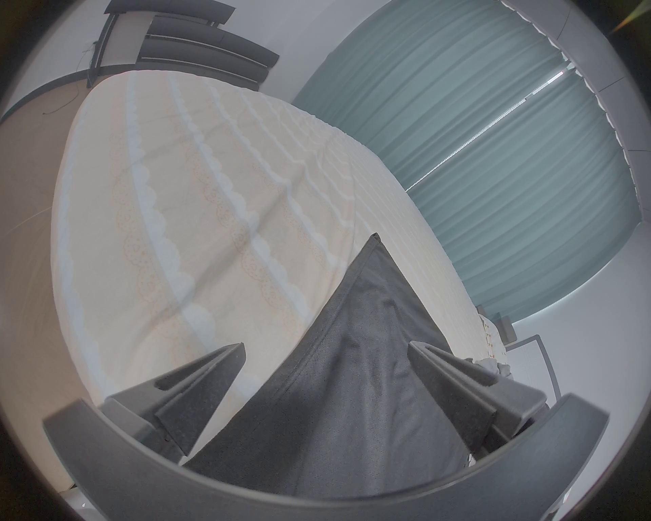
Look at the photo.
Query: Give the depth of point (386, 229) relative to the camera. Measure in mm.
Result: Depth: 391 millimeters.
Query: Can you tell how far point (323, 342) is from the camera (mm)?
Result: Approximately 140 millimeters.
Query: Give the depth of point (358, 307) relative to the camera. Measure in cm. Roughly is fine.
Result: Somewhere near 19 centimeters.
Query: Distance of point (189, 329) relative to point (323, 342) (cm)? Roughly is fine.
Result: ~10 centimeters
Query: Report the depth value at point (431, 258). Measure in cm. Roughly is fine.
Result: About 62 centimeters from the camera.
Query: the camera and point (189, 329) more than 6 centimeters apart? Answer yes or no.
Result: yes
